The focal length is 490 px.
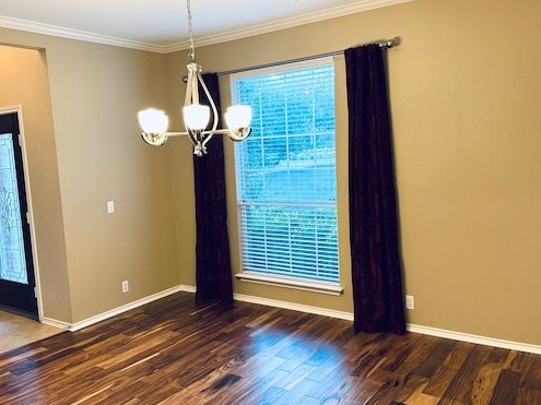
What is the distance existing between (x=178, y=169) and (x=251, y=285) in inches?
59.1

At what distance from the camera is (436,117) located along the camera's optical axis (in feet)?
12.4

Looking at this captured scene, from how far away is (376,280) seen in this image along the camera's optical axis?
406 centimetres

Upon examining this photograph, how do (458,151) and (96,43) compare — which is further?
(96,43)

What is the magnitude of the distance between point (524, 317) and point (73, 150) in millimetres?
3959

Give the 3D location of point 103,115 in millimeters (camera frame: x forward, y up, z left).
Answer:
(4680, 837, 1603)

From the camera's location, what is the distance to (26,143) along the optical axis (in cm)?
450

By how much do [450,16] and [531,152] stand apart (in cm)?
115

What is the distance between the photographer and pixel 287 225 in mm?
4714

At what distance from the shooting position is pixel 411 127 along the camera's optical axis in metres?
3.88

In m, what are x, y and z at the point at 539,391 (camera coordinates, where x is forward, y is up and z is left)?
(3.02, -1.17, -1.66)

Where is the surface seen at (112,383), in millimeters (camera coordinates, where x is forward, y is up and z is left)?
(3400, -1270, 1110)

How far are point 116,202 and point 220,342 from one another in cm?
178

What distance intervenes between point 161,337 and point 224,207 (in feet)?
4.68

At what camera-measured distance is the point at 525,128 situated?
3440mm

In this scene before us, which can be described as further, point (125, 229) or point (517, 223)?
point (125, 229)

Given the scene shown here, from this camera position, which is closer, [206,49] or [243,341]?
[243,341]

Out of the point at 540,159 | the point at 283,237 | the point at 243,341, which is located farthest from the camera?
the point at 283,237

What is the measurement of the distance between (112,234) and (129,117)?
46.6 inches

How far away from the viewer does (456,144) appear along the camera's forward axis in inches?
146

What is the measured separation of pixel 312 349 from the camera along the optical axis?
12.6 ft

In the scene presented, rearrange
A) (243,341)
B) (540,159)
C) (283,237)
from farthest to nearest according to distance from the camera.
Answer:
(283,237) > (243,341) > (540,159)

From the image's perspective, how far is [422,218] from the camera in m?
3.92
